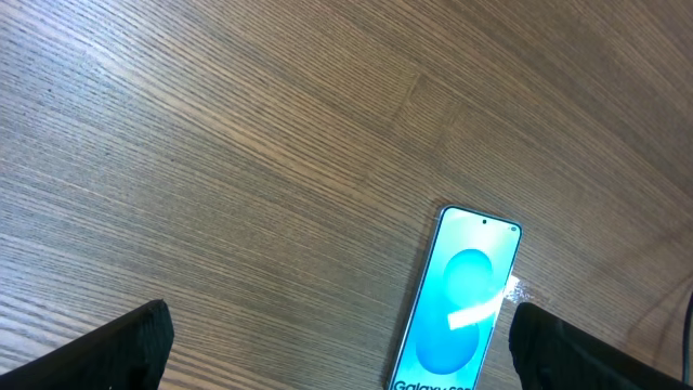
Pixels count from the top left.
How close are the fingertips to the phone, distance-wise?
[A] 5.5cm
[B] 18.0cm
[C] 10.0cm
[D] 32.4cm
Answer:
B
